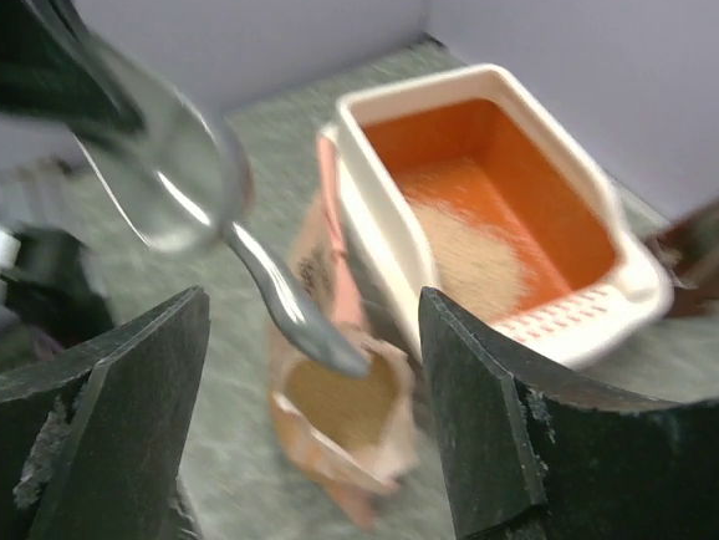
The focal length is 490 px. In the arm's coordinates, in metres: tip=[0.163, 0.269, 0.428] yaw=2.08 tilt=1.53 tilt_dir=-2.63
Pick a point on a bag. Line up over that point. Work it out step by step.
Bag: at (343, 428)
Where the gripper would land: (332, 513)
Error right in the picture ≈ 0.012 m
Error up in the picture ≈ 0.060 m
Picture right, in the arm's axes = (cos(yaw), sin(yaw)) = (cos(2.08), sin(2.08)) = (-0.487, 0.873)
Picture up, in the arm's axes = (-sin(yaw), cos(yaw)) = (-0.873, -0.487)
Move = error right * picture right + error up * picture up = 0.012 * (-0.487, 0.873) + 0.060 * (-0.873, -0.487) = (-0.058, -0.019) m
Target = tip + move = (0.163, 0.269) + (-0.058, -0.019) = (0.105, 0.250) m
Length of the move = sqrt((-0.058)^2 + (-0.019)^2) = 0.061 m
Lined up before the move (within 0.02 m)? 0.061 >= 0.02, so no
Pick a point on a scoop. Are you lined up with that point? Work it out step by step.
Scoop: at (176, 176)
Where the gripper would land: (332, 513)
Error right in the picture ≈ -0.082 m
Error up in the picture ≈ 0.116 m
Picture right, in the arm's axes = (cos(yaw), sin(yaw)) = (cos(2.08), sin(2.08)) = (-0.487, 0.873)
Picture up, in the arm's axes = (-sin(yaw), cos(yaw)) = (-0.873, -0.487)
Move = error right * picture right + error up * picture up = -0.082 * (-0.487, 0.873) + 0.116 * (-0.873, -0.487) = (-0.061, -0.128) m
Target = tip + move = (0.163, 0.269) + (-0.061, -0.128) = (0.102, 0.141) m
Length of the move = sqrt((-0.061)^2 + (-0.128)^2) = 0.142 m
Lined up (within 0.02 m)? 0.142 >= 0.02, so no
